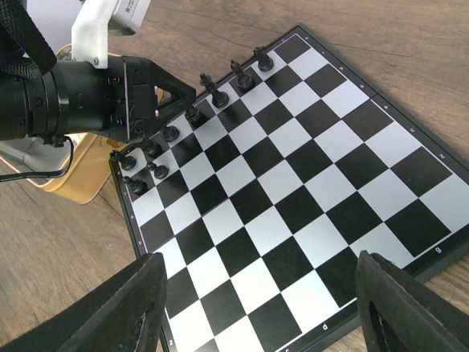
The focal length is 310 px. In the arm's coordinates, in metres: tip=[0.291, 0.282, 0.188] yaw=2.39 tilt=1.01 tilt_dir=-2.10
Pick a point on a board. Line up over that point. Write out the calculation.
Board: at (313, 171)
Spot straight below the gripper: (334, 311)
Gap right in the picture: about -0.005 m
Gap up in the picture: about 0.111 m
Picture right, in the arm's axes = (cos(yaw), sin(yaw)) = (cos(2.39), sin(2.39)) = (-0.731, 0.683)
Picture up, in the arm's axes = (-sin(yaw), cos(yaw)) = (-0.683, -0.731)
Move = gap right * picture right + gap up * picture up = -0.005 * (-0.731, 0.683) + 0.111 * (-0.683, -0.731) = (-0.072, -0.085) m
Target = tip + move = (0.291, 0.282) + (-0.072, -0.085) = (0.219, 0.197) m
Length of the move = sqrt((-0.072)^2 + (-0.085)^2) = 0.111 m
Lined up before moving (within 0.02 m)? 0.111 >= 0.02, so no
